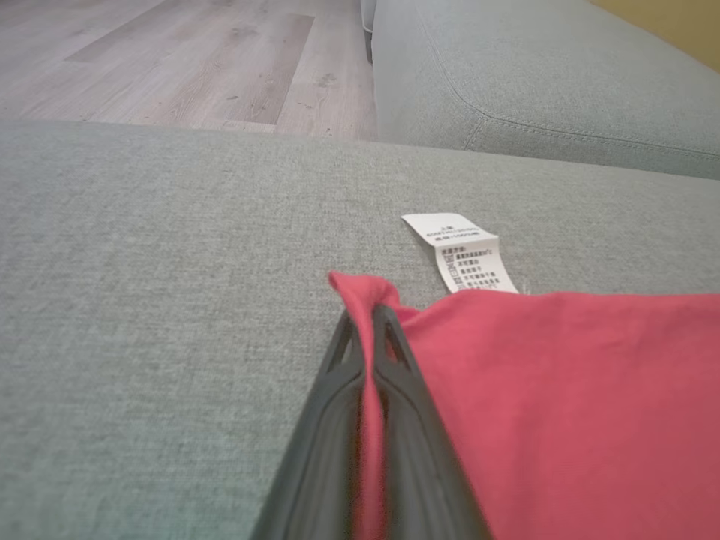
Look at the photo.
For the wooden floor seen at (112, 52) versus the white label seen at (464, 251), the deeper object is the wooden floor.
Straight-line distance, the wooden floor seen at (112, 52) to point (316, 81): 698 millimetres.
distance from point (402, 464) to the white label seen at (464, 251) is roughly 94 millimetres
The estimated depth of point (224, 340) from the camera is 105 millimetres.
